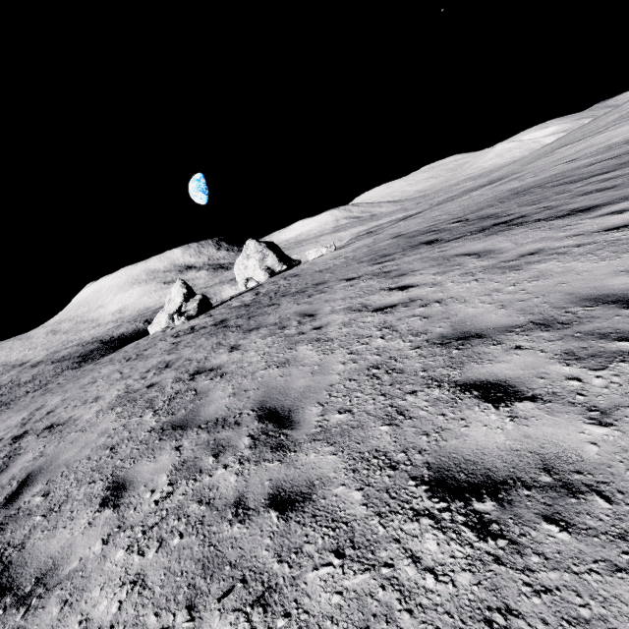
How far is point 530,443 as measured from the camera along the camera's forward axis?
7.18 ft

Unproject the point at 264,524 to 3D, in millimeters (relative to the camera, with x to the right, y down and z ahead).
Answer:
(-376, 1590, 2383)

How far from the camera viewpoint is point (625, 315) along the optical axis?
306 cm

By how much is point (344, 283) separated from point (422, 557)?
829cm

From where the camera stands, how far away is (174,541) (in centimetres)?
256

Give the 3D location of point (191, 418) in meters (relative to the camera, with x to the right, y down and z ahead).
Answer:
(-1.84, 1.55, 4.69)

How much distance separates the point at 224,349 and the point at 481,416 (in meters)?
6.28

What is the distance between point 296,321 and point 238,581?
18.7 ft

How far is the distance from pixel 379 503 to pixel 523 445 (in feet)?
3.55

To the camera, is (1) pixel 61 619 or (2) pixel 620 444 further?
(1) pixel 61 619

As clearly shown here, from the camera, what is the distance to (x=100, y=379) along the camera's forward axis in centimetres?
1112

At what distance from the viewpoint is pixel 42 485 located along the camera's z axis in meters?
4.42

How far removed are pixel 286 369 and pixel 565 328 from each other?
3637 millimetres

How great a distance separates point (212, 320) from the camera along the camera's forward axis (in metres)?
14.4

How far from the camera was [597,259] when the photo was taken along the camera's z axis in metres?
4.42

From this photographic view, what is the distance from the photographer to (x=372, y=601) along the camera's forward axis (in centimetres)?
167

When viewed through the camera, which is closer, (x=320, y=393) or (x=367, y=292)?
(x=320, y=393)

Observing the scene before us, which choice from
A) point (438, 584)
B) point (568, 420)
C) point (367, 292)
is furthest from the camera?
point (367, 292)

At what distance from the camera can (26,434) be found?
7.67 metres

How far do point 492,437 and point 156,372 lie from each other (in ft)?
26.3

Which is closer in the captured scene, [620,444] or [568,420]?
[620,444]

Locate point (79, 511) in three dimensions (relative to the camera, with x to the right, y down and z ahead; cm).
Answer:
(-259, 217, 346)

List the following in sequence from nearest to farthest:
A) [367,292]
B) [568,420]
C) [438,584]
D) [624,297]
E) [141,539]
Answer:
[438,584], [568,420], [141,539], [624,297], [367,292]
